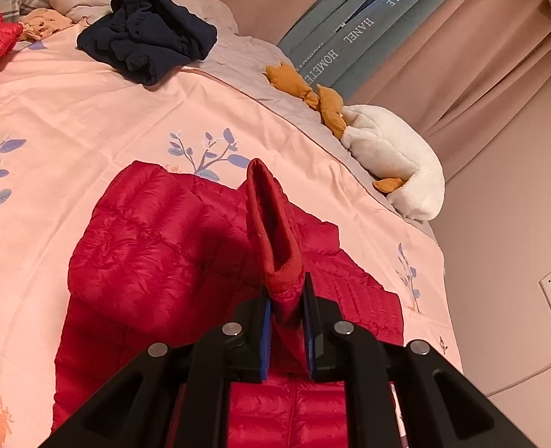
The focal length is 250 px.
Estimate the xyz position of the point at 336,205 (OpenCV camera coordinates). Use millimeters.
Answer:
(150, -46, 600)

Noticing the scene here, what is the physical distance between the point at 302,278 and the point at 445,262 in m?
1.404

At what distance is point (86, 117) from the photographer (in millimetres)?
273

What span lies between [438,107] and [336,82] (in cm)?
60.4

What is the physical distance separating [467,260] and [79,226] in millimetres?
1471

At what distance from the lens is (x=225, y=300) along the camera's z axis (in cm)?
22.0

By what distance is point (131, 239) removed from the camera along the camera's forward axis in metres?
0.192

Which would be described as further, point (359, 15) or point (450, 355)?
point (359, 15)

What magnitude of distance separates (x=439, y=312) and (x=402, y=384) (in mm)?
780

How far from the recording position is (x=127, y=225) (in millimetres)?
194

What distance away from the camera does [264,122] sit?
50.5 cm

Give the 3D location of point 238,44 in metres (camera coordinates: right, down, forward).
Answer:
(-0.156, -0.706, 0.789)

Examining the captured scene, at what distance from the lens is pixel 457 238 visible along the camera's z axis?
3.701ft

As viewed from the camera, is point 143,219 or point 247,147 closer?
point 143,219

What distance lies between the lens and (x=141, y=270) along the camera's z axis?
186 millimetres

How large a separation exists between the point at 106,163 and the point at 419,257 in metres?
0.892

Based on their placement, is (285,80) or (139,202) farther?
(285,80)

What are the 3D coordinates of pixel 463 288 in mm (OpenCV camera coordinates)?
(947, 337, 961)

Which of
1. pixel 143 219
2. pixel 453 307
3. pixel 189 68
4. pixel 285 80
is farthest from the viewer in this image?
pixel 453 307

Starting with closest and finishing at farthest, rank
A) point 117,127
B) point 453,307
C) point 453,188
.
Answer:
point 117,127, point 453,307, point 453,188

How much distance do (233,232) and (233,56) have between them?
2.212 feet

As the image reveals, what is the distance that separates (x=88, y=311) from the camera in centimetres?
14.8

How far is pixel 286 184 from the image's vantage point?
51.4 centimetres
